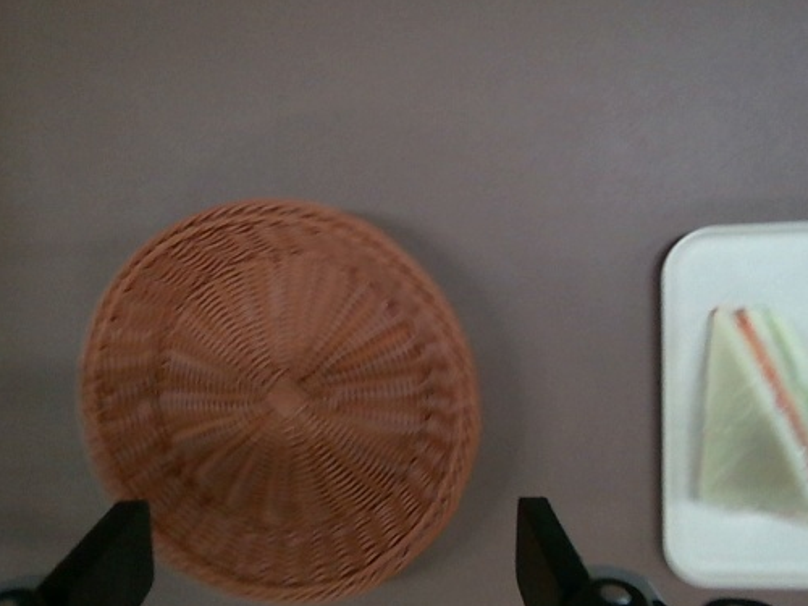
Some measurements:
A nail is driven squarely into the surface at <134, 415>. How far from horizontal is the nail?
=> Approximately 34 deg
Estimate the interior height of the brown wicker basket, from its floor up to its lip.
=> Approximately 1.6 in
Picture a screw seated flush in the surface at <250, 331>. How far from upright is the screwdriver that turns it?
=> Approximately 2 deg
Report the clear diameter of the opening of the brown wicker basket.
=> Approximately 10.8 in
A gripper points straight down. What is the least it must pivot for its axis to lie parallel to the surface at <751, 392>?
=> Approximately 87 deg
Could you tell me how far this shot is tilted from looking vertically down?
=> Approximately 10 deg
